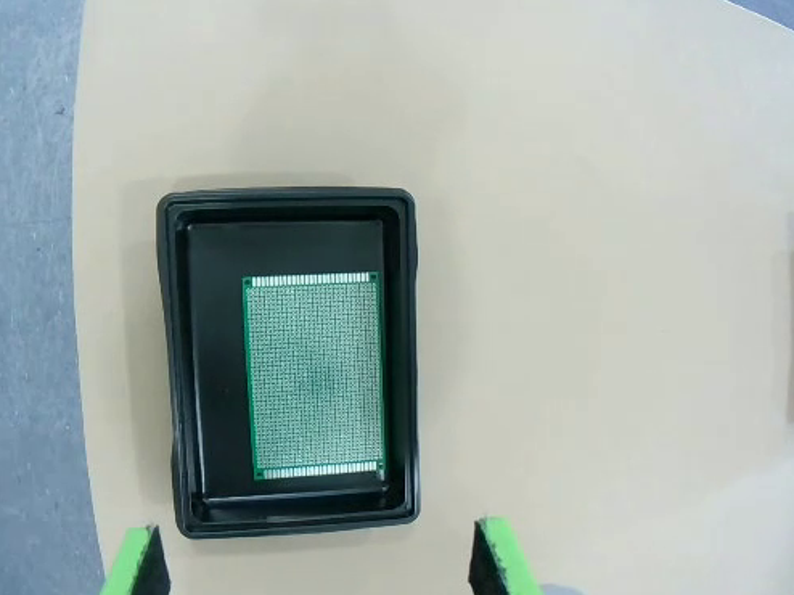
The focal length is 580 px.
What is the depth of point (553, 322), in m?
0.359
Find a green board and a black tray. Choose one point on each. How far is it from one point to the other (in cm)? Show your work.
Green board: at (312, 327), depth: about 33.5 cm
Black tray: at (219, 238), depth: about 32.4 cm
Difference in the image plane: about 7.3 cm
Depth difference = 33.5 - 32.4 = 1.1 cm
Straight-line distance = sqrt(difference in the image plane^2 + depth difference^2) = sqrt(7.3^2 + 1.1^2) = 7.4 cm
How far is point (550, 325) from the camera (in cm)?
35.9
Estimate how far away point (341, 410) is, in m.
0.342
